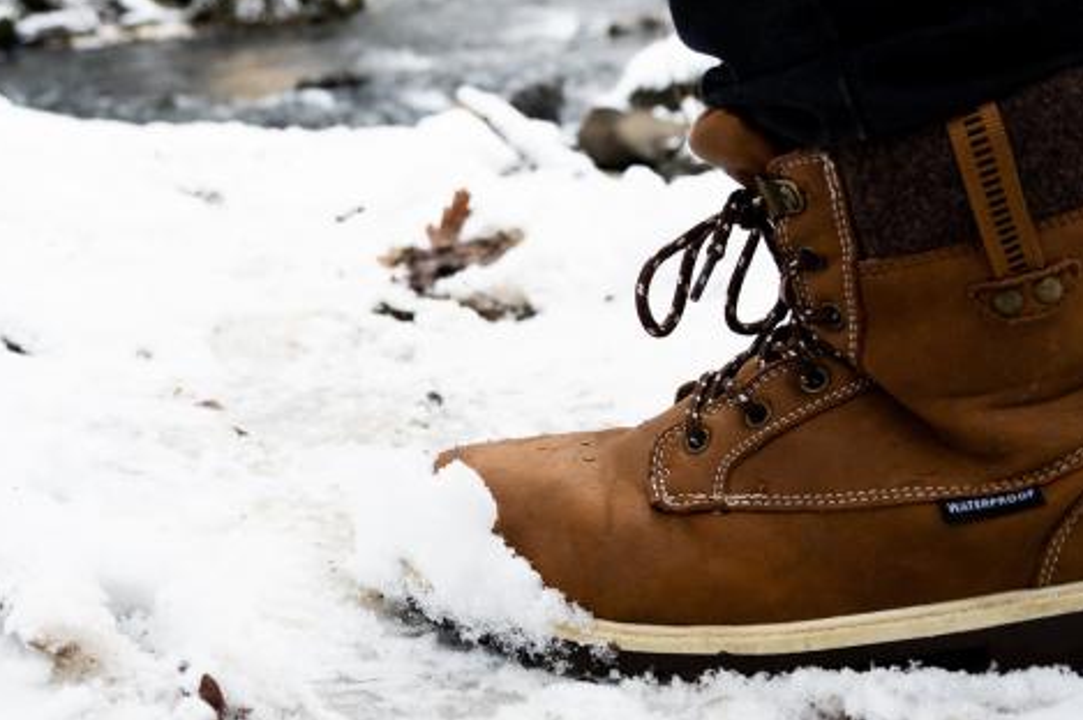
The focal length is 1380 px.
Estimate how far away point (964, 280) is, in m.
0.44
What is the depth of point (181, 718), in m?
0.43
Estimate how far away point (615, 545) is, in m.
0.48
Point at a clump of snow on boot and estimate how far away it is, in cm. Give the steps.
Location: (446, 552)
Edges: (352, 474), (550, 638)
Size in pixels = √((550 − 352)² + (638 − 474)²) = 257 px
Physical size ≈ 9.1 cm
Depth = focal length × physical size / size in pixels = 1380 × 9.1 / 257 = 48.9 cm
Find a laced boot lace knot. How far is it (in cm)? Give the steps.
Location: (760, 331)
Edges: (744, 188), (749, 425)
Size in pixels = √((749 − 744)² + (425 − 188)²) = 237 px
Physical size ≈ 8.4 cm
Depth = focal length × physical size / size in pixels = 1380 × 8.4 / 237 = 48.9 cm
